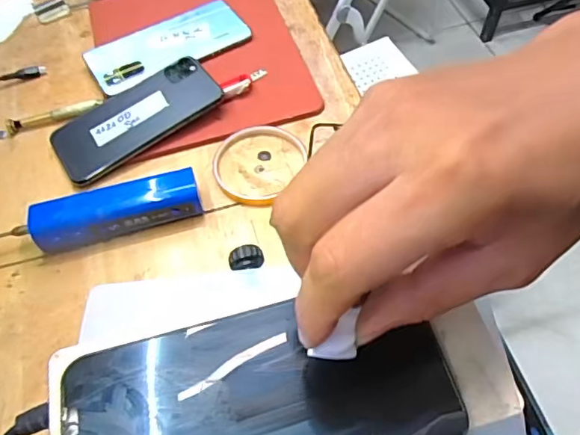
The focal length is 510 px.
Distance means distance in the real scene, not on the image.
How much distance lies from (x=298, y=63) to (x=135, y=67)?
0.162m

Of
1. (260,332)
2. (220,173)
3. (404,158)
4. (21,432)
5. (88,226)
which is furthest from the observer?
(220,173)

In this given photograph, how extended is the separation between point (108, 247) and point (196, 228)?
0.237ft

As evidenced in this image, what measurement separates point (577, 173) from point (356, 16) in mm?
842

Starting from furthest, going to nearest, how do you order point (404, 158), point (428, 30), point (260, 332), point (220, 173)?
point (428, 30), point (220, 173), point (260, 332), point (404, 158)

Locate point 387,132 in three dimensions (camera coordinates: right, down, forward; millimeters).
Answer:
(30, -26, 154)

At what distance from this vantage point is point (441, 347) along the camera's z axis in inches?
8.68

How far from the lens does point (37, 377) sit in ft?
1.154

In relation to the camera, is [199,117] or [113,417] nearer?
[113,417]

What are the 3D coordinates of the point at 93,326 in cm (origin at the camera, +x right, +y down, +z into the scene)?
(-8.9, 4.9, 23.1)

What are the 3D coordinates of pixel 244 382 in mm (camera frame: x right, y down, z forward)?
(-19, 69, 212)

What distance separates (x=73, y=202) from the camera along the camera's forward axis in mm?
394

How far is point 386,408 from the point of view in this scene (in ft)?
0.680

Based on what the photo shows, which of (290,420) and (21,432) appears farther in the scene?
(21,432)

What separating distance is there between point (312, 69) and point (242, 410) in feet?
1.270

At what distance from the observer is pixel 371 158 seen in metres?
0.156

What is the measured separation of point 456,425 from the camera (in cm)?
20.2

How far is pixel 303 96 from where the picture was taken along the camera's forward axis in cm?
49.1

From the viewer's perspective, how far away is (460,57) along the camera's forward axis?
156.8cm

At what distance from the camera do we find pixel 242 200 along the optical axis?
1.406 feet

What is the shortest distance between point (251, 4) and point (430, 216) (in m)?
0.493

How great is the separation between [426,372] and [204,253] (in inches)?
9.15
